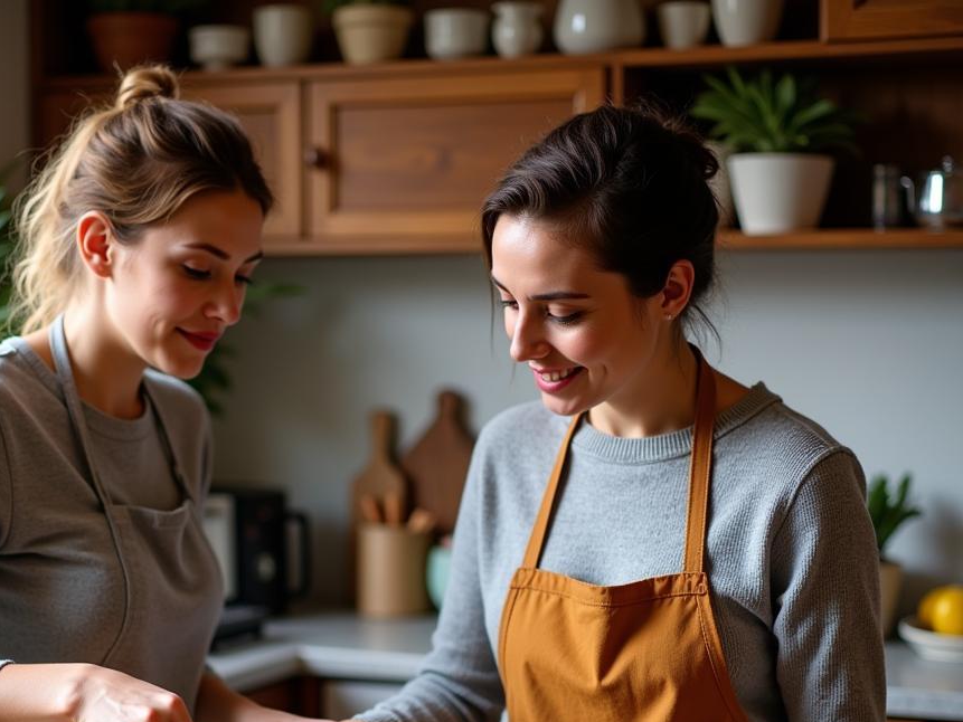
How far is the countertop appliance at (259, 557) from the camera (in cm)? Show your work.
Edge pixels: (239, 487), (252, 637)
True span ≈ 35.4 cm
Apparent span = √((252 − 239)² + (637 − 487)²) = 151 px
Focal length ≈ 1550 px
Depth = focal length × true span ÷ apparent span = 1550 × 35.4 ÷ 151 = 363.4 cm
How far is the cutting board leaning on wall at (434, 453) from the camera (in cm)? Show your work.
Edge pixels: (465, 396), (433, 527)
True span ≈ 33.2 cm
Apparent span = √((465 − 433)² + (527 − 396)²) = 135 px
Depth = focal length × true span ÷ apparent span = 1550 × 33.2 ÷ 135 = 381.2 cm
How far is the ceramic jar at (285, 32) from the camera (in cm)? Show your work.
Edge pixels: (282, 4), (282, 68)
True span ≈ 14.5 cm
Apparent span = 68 − 4 = 64 px
Depth = focal length × true span ÷ apparent span = 1550 × 14.5 ÷ 64 = 351.2 cm
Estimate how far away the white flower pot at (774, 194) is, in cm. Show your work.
Edge pixels: (729, 181), (831, 181)
True span ≈ 20.8 cm
Apparent span = 831 − 729 = 102 px
Depth = focal length × true span ÷ apparent span = 1550 × 20.8 ÷ 102 = 316.1 cm
